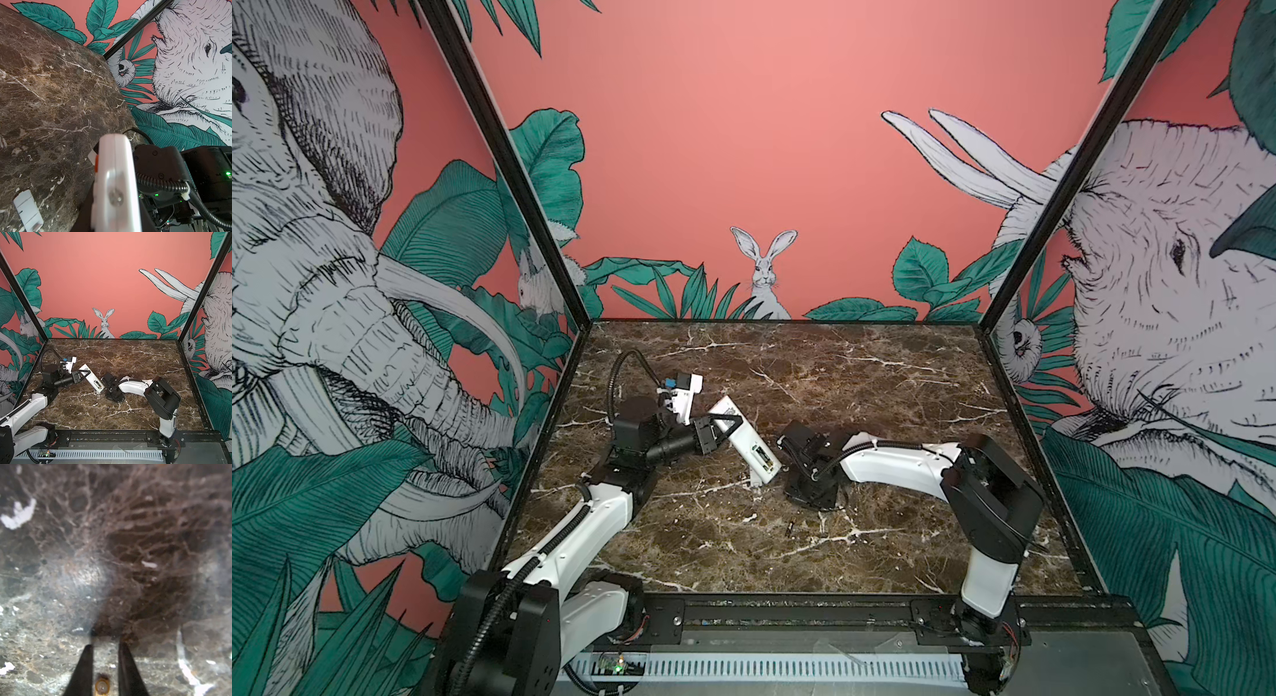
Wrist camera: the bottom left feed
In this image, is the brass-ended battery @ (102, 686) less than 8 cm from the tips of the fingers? yep
